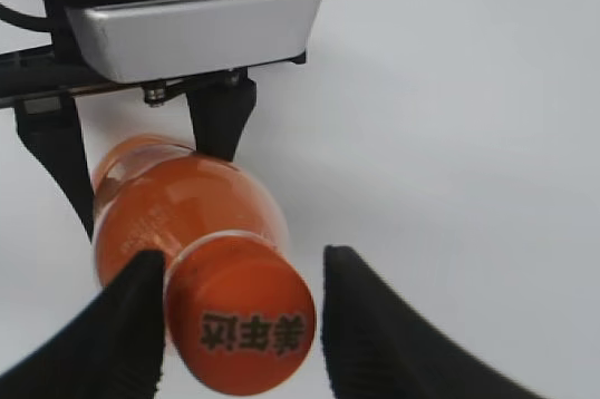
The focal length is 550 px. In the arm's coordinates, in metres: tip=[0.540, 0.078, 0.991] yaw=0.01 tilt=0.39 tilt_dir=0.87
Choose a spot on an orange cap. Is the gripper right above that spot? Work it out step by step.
Orange cap: at (240, 303)
Spot straight below the gripper: (248, 291)
Offset right in the image ≈ -0.005 m
Offset up in the image ≈ 0.002 m
Image right, in the arm's axes = (cos(yaw), sin(yaw)) = (cos(0.01), sin(0.01)) = (1.000, 0.010)
Image up, in the arm's axes = (-sin(yaw), cos(yaw)) = (-0.010, 1.000)
Move = offset right · image right + offset up · image up = -0.005 · (1.000, 0.010) + 0.002 · (-0.010, 1.000) = (-0.005, 0.002) m
New position = tip + move = (0.540, 0.078) + (-0.005, 0.002) = (0.535, 0.080) m
Distance to move = √((-0.005)² + 0.002²) = 0.005 m
Lined up (within 0.02 m)? 0.005 < 0.02, so yes
